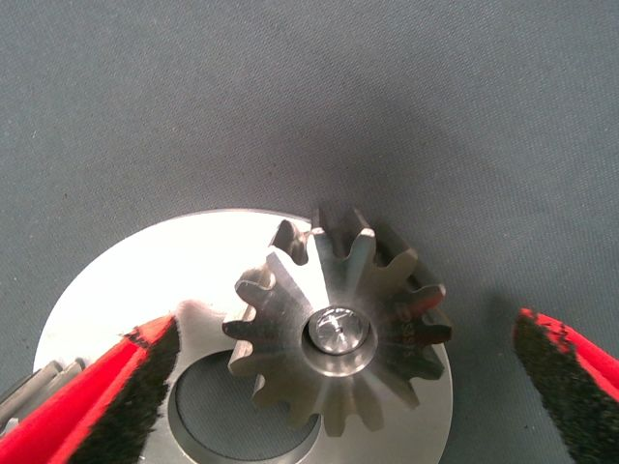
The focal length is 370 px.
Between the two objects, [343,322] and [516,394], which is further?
[516,394]

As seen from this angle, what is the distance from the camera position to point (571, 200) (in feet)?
0.369

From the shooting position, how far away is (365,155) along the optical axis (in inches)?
4.23

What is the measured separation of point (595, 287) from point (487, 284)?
0.119 feet

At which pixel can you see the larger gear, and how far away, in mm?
(338, 329), 82 mm

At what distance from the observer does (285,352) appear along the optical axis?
0.080 m

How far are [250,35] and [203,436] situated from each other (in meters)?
0.131

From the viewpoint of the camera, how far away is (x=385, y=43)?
0.329 feet

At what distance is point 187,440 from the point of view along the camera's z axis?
5.02 inches

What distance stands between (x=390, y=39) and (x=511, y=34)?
0.110 ft

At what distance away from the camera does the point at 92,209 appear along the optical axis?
109 millimetres

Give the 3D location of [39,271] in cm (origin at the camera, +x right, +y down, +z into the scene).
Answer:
(-8.6, 1.4, 11.4)

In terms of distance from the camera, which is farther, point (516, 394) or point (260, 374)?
point (516, 394)

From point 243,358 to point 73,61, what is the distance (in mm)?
90

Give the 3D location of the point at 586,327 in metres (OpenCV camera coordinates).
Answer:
(0.091, 0.034, 0.124)

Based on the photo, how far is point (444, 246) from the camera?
0.378 feet

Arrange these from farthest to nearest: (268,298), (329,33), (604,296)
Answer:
(604,296)
(329,33)
(268,298)

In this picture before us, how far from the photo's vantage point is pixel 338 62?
0.331 ft
